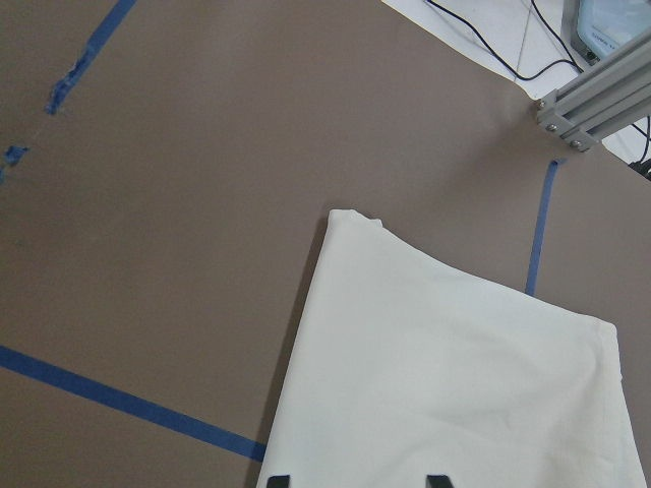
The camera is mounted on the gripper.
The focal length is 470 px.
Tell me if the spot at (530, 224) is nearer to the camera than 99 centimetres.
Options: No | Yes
Yes
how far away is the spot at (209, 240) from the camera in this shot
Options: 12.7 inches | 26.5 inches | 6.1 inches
12.7 inches
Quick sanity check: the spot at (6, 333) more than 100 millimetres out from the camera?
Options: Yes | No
Yes
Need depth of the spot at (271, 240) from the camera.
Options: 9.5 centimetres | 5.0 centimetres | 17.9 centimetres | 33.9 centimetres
33.9 centimetres
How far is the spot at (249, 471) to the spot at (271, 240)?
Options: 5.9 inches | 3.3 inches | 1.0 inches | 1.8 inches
5.9 inches
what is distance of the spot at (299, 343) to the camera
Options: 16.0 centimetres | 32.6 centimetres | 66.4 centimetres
32.6 centimetres
